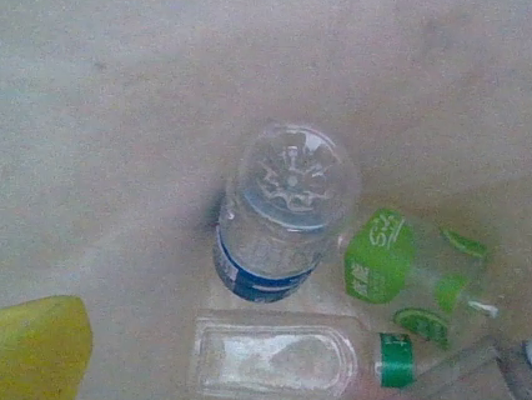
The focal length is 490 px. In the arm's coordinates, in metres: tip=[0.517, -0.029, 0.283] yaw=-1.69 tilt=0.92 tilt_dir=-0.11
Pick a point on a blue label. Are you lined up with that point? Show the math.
Blue label: at (257, 289)
Spot straight below the gripper: (331, 360)
Gap right in the picture ≈ -0.043 m
Gap up in the picture ≈ 0.036 m
Picture right, in the arm's axes = (cos(yaw), sin(yaw)) = (cos(-1.69), sin(-1.69)) = (-0.119, -0.993)
Picture up, in the arm's axes = (-sin(yaw), cos(yaw)) = (0.993, -0.119)
Move = gap right · picture right + gap up · picture up = -0.043 · (-0.119, -0.993) + 0.036 · (0.993, -0.119) = (0.041, 0.038) m
New position = tip + move = (0.517, -0.029) + (0.041, 0.038) = (0.558, 0.009) m
Length of the move = √(0.041² + 0.038²) = 0.056 m
Lined up (within 0.02 m)? 0.056 ≥ 0.02, so no
